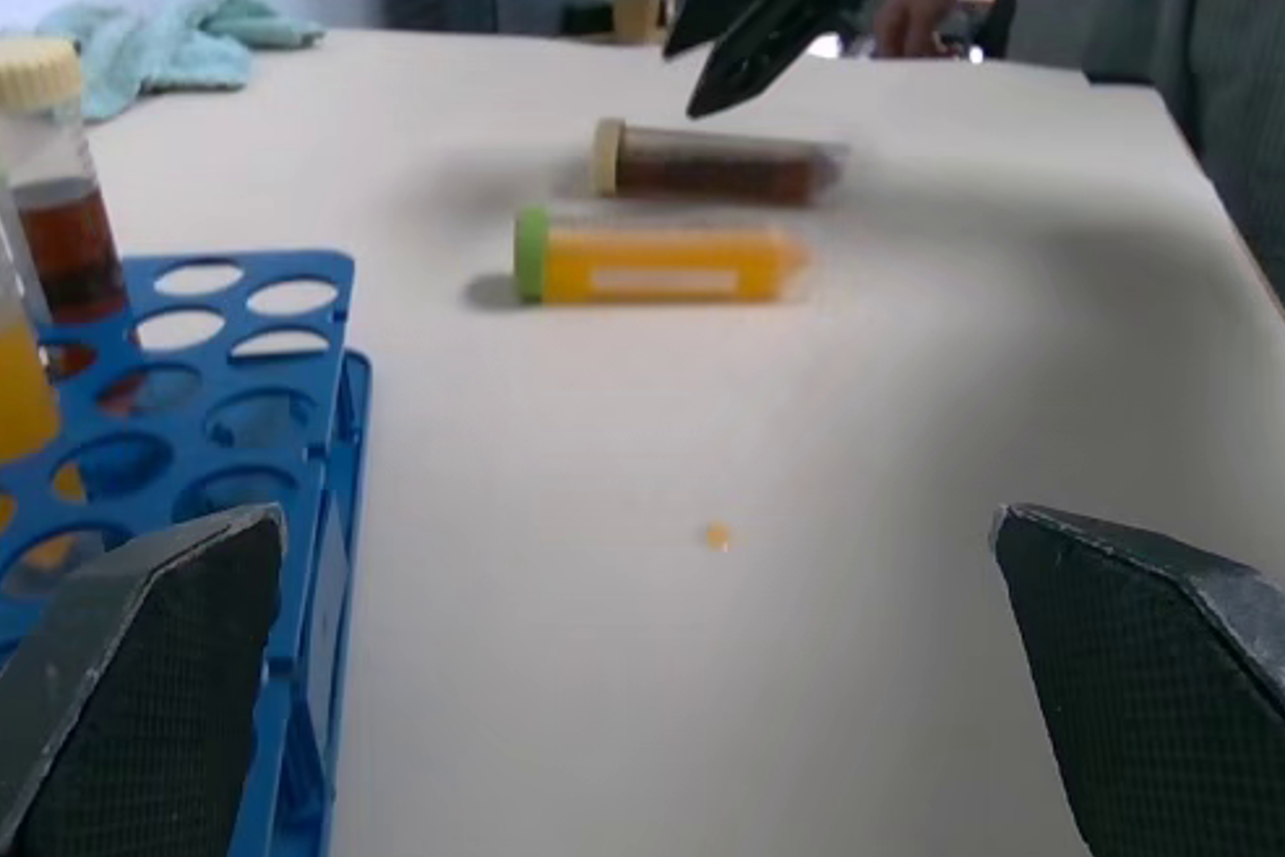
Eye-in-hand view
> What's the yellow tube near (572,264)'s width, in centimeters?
The estimated width of the yellow tube near (572,264) is 3.1 cm.
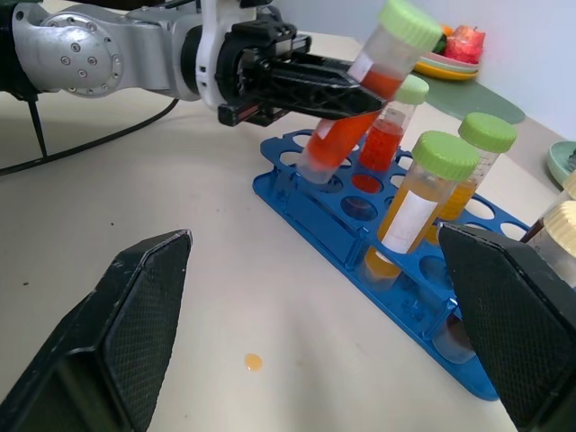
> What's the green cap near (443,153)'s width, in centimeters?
The estimated width of the green cap near (443,153) is 3.2 cm.
